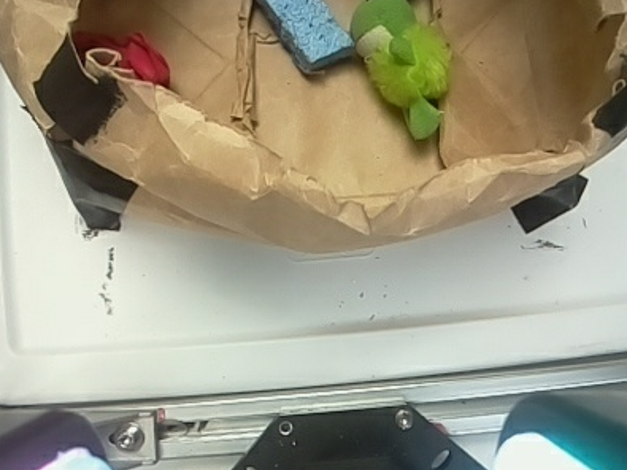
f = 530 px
<question>Not the pixel distance, the real one: how far is the green animal at (405, 53) from the point at (327, 313) (cm)? Number only.</question>
<answer>13.5</answer>
<question>Range to the green animal at (405, 53) (cm)? Number only.</question>
<answer>25.2</answer>
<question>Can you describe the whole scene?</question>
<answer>An open brown paper bag is fixed to a white plastic surface with pieces of black tape, and it holds a blue sponge, a fuzzy green toy and a crumpled red item. The white surface has some dark scuff marks on it. Along the bottom edge there is a metal rail, a black bracket with screws and parts of the gripper.</answer>
<question>What depth would a depth sensor at the camera report for the point at (327, 313) (cm)? Number only.</question>
<answer>27.8</answer>
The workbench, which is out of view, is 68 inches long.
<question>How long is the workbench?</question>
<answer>The workbench is 68 inches long.</answer>
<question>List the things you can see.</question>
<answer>A brown paper bag, black tape, a blue sponge, a fuzzy green toy, a red item, a white surface, a metal rail and a black bracket with screws.</answer>
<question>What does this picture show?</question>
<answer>It shows a brown paper bag, held open with black tape on a white surface, with a blue sponge, a fuzzy green toy and a red item inside.</answer>
